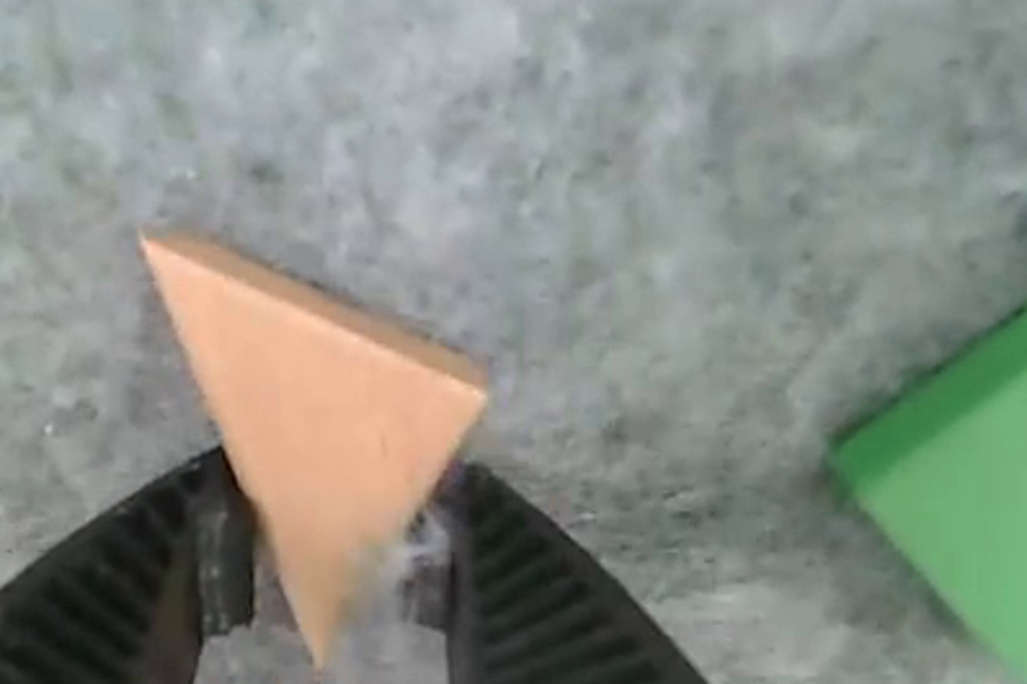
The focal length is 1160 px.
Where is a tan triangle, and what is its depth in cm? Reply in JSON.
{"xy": [318, 409], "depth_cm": 10.8}
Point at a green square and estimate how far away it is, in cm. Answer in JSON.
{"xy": [1020, 460], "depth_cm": 11.5}
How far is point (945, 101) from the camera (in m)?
0.10
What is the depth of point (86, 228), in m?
0.11
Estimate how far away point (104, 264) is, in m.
0.11
